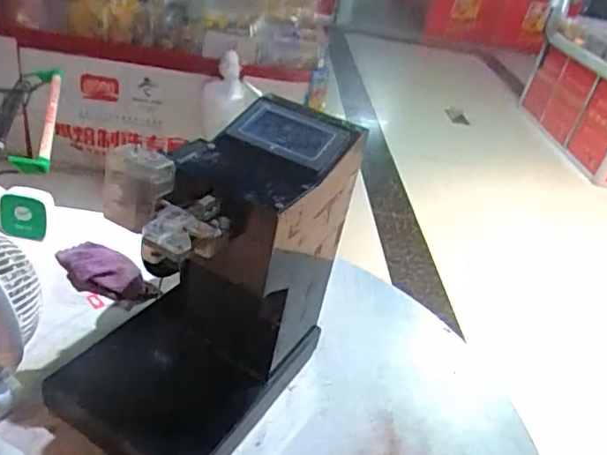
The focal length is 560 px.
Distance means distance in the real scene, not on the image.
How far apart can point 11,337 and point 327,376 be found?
0.48 meters

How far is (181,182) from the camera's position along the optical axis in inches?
24.22

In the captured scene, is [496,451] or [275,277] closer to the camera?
[275,277]

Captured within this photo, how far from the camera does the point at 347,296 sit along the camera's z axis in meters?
1.04

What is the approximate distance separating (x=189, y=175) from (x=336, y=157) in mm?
172

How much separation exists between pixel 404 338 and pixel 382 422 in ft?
0.63

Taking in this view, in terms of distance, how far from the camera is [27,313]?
2.430 feet

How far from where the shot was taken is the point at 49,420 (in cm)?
74.4

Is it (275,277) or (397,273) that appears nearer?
(275,277)

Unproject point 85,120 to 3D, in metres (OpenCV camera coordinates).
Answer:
(-1.073, -0.527, 2.668)

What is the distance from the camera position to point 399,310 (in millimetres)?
1061

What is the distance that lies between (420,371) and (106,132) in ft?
7.23

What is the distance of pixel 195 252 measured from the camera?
0.59 metres

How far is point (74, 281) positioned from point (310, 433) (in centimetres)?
51.6

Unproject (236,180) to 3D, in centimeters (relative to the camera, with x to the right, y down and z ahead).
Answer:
(-7.4, -5.2, 60.8)

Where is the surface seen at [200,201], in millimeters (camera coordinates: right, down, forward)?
(-112, -28, 600)

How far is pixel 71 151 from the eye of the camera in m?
2.59

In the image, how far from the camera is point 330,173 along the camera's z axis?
64.3cm

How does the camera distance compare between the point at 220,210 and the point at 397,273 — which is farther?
the point at 397,273

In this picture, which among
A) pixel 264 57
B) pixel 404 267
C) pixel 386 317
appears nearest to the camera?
pixel 386 317

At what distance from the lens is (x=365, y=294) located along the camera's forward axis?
1.06 metres

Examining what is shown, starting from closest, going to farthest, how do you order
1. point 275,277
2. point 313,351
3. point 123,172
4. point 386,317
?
point 123,172 < point 275,277 < point 313,351 < point 386,317

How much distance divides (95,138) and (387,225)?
4.883 feet
